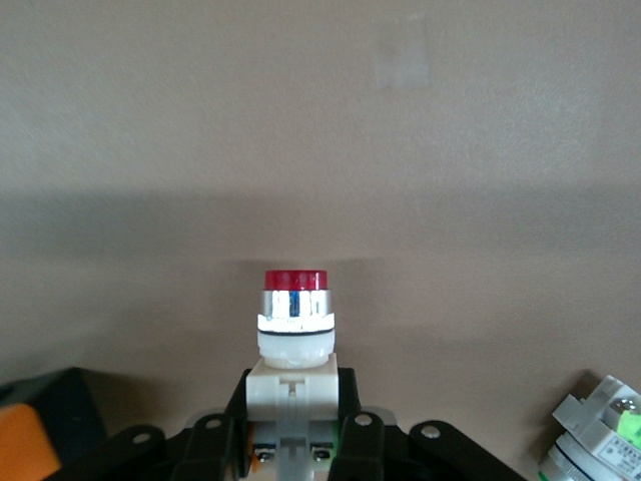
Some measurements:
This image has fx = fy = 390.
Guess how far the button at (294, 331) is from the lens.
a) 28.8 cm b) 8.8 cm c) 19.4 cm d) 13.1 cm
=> d)
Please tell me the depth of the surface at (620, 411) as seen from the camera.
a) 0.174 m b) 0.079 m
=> a)
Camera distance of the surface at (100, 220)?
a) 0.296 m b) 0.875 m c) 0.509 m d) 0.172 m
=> d)
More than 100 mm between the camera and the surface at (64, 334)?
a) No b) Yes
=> b)
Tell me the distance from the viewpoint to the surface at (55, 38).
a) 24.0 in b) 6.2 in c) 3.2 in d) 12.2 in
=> b)
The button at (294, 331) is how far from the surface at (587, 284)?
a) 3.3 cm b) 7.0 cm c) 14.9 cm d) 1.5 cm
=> c)
